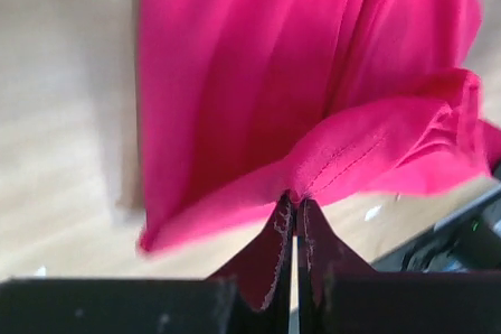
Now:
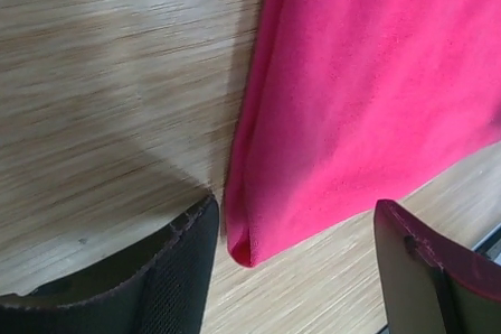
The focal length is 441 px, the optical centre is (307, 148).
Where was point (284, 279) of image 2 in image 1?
hidden
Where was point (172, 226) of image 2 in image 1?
on the gripper
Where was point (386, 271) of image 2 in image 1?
on the gripper
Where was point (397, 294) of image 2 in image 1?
on the gripper
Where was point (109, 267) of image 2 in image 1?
on the gripper
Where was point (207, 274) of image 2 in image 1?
on the gripper
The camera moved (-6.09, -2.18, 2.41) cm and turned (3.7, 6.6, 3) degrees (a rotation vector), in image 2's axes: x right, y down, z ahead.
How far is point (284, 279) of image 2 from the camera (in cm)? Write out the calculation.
In image 1: hidden, so can't triangulate
Estimated depth ≈ 22.0 cm
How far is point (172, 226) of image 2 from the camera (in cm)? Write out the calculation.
In image 1: it moves with the camera, so can't triangulate
Estimated depth ≈ 11.1 cm
